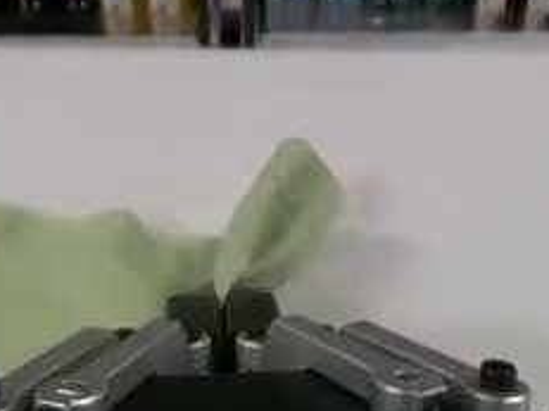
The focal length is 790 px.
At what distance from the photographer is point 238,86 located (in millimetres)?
309

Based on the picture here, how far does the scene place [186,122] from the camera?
288 mm

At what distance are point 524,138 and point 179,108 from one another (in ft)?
0.414

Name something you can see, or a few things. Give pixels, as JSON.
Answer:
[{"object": "shirt", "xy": [269, 229]}]

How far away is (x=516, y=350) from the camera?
210 mm

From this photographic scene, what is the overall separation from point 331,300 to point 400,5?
3.310ft

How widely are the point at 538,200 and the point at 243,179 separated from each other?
96 mm

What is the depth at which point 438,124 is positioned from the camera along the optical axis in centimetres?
29.0

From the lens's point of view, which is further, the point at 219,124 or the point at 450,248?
the point at 219,124

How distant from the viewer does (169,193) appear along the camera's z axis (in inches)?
10.10

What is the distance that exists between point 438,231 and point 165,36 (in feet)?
3.284

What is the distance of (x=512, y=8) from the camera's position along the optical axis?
46.55 inches

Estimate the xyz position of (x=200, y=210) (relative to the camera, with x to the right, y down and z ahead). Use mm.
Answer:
(-24, 1, 251)

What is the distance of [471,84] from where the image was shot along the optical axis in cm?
31.4

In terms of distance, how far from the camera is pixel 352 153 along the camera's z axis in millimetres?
276

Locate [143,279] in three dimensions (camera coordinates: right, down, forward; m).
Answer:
(-0.042, 0.024, 0.254)
